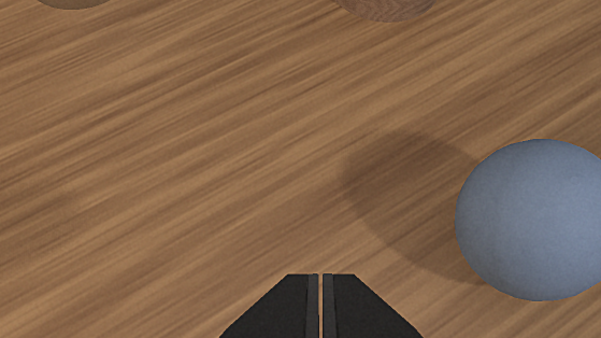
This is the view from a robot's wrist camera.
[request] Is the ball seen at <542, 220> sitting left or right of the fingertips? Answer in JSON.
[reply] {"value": "right"}
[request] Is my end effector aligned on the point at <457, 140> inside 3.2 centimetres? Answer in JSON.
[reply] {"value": false}
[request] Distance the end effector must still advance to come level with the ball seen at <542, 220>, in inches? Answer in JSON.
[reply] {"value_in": 2}
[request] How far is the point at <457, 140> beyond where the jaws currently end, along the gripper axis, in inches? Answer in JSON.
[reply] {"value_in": 6}
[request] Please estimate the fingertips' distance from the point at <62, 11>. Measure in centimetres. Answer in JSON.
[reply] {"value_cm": 23}
